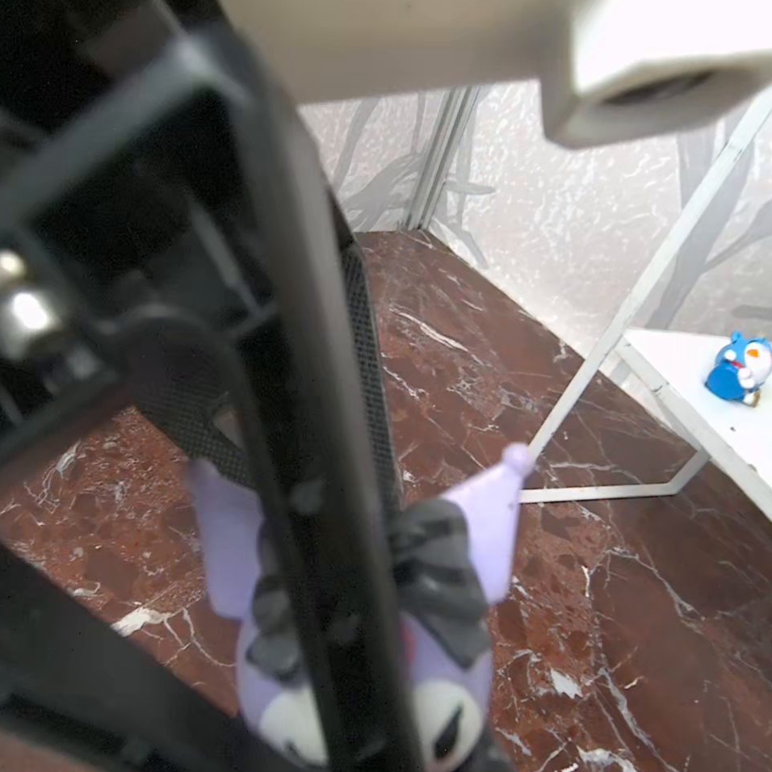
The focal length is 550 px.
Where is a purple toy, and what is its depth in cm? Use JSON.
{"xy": [278, 702], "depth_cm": 6.7}
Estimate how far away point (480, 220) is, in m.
0.818
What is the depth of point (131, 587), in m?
0.314
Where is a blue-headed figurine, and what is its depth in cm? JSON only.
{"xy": [746, 359], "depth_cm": 32.0}
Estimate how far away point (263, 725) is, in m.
0.067
